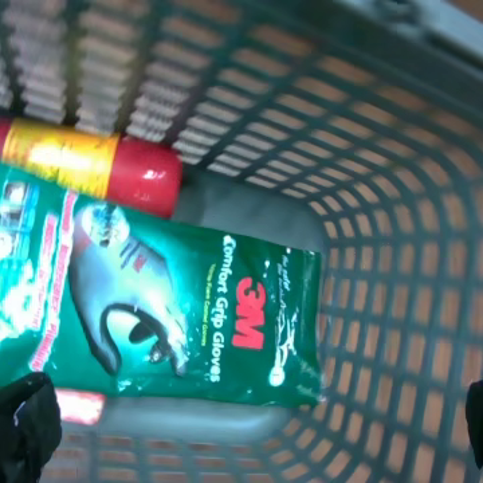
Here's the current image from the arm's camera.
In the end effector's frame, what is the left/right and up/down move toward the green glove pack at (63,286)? 144 millimetres to the left, 90 millimetres down
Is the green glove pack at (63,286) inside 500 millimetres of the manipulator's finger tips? yep
